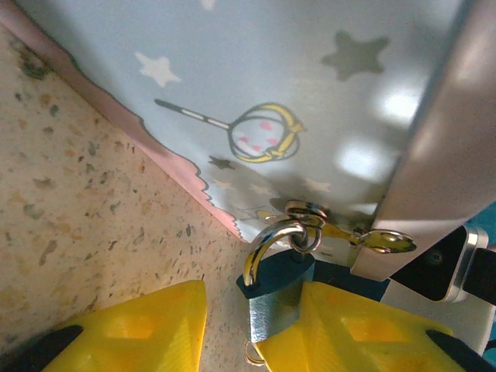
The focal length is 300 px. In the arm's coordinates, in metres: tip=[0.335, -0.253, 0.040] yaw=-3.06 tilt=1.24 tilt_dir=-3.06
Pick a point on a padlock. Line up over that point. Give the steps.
Padlock: pixel (280, 301)
Where the gripper would land: (168, 272)
Error right in the image ~ 0.002 m
Error up in the image ~ -0.001 m
Image right, in the arm's axes = (cos(yaw), sin(yaw)) = (cos(-3.06), sin(-3.06)) = (-0.997, -0.082)
Image up, in the arm's axes = (-sin(yaw), cos(yaw)) = (0.082, -0.997)
Move = error right * image right + error up * image up = 0.002 * (-0.997, -0.082) + (-0.001) * (0.082, -0.997) = (-0.002, 0.001) m
New position = tip + move = (0.335, -0.253) + (-0.002, 0.001) = (0.333, -0.252) m
Distance to move = sqrt((-0.002)**2 + 0.001**2) = 0.002 m
Lined up to begin with (within 0.02 m)? 0.002 < 0.02, so yes
